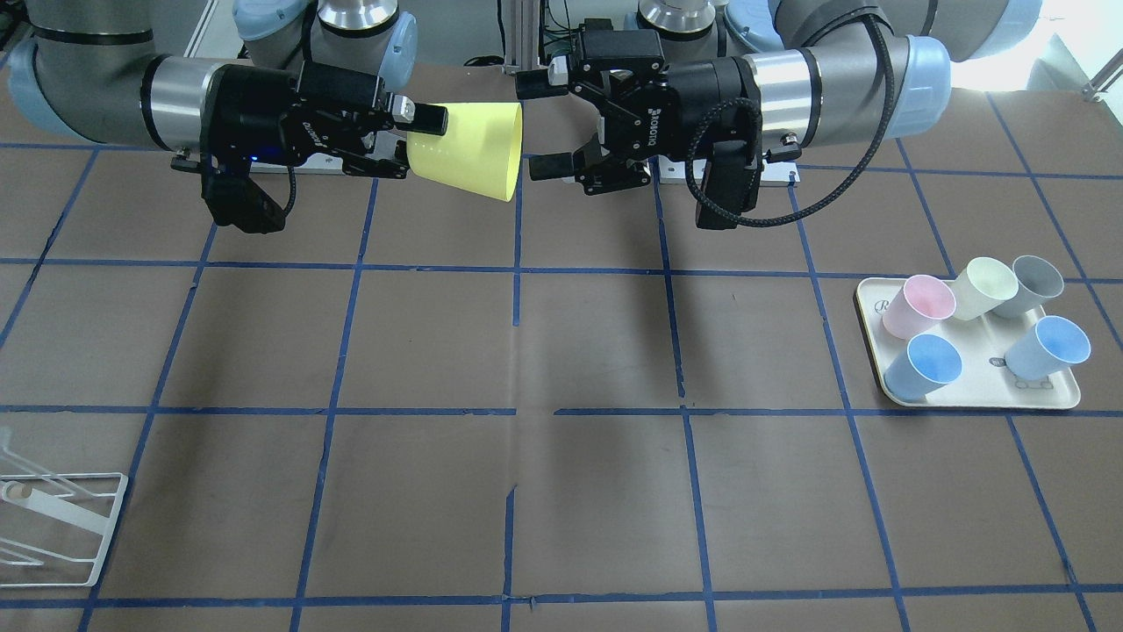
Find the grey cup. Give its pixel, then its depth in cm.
(1038, 283), 93.3 cm
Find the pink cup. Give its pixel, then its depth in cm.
(921, 300), 92.3 cm
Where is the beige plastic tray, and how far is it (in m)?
(924, 352), 0.875 m
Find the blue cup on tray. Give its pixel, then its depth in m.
(1047, 348), 0.858 m
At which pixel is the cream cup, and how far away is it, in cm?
(985, 283), 93.8 cm
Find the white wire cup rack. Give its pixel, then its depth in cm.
(56, 528), 74.4 cm
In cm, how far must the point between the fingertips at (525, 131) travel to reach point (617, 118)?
7.5
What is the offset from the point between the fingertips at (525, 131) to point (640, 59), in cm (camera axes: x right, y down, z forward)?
8.2, -2.8, -6.9
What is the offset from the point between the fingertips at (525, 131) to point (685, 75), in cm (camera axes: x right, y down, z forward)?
12.0, -3.0, -3.5
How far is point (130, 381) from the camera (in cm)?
84.6
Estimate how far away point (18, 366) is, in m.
0.849
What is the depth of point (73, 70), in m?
0.455
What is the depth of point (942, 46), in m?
0.452
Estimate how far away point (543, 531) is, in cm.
77.3
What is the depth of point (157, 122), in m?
0.472
